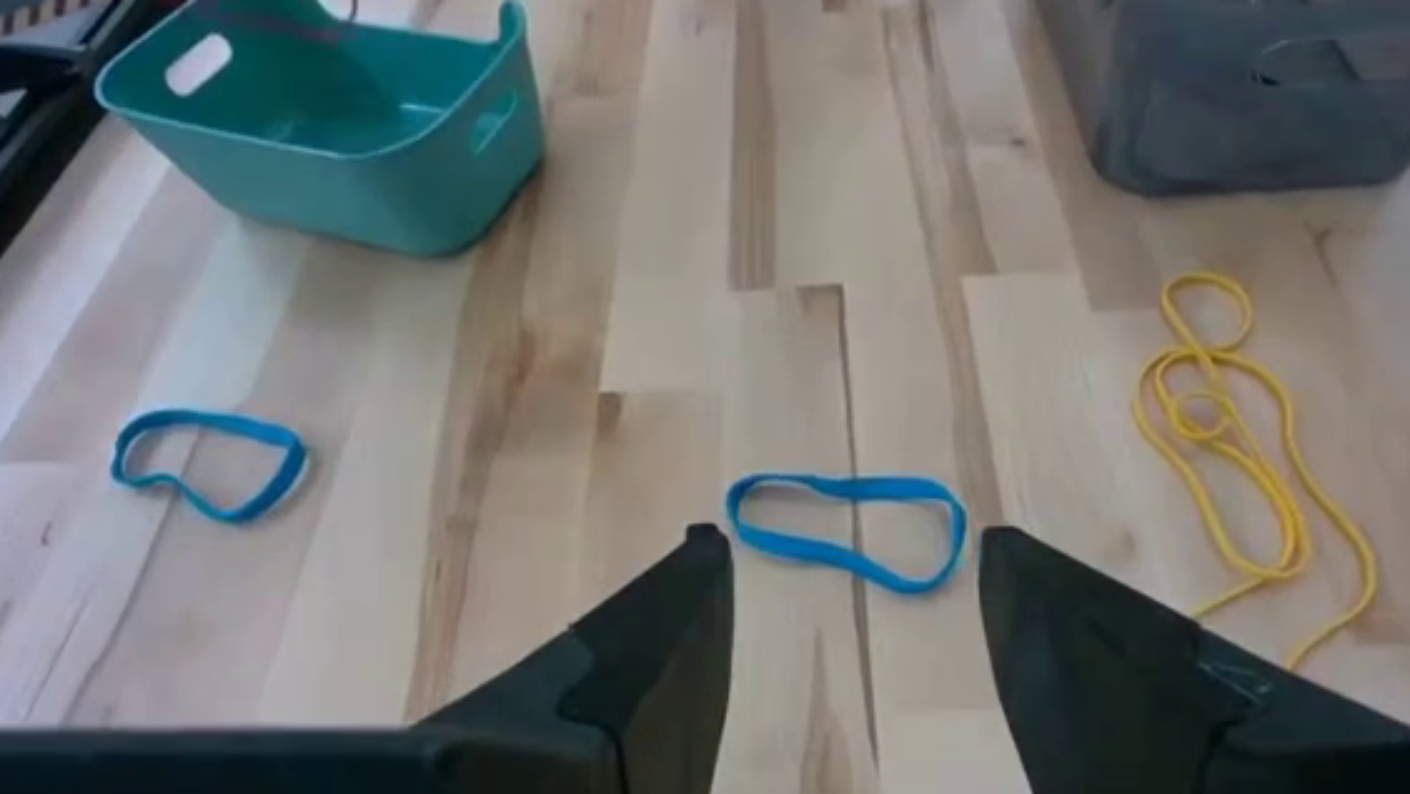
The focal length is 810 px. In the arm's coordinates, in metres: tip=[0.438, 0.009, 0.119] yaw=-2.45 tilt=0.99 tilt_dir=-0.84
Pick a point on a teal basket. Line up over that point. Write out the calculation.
Teal basket: at (359, 134)
Where the gripper would land: (860, 777)
Error right in the image ~ -0.217 m
Error up in the image ~ 0.281 m
Image right, in the arm's axes = (cos(yaw), sin(yaw)) = (cos(-2.45), sin(-2.45)) = (-0.770, -0.638)
Image up, in the arm's axes = (-sin(yaw), cos(yaw)) = (0.638, -0.770)
Move = error right * image right + error up * image up = -0.217 * (-0.770, -0.638) + 0.281 * (0.638, -0.770) = (0.346, -0.078) m
New position = tip + move = (0.438, 0.009) + (0.346, -0.078) = (0.784, -0.069) m
Length of the move = sqrt(0.346**2 + (-0.078)**2) = 0.355 m
Already lined up (within 0.02 m)? 0.355 >= 0.02, so no
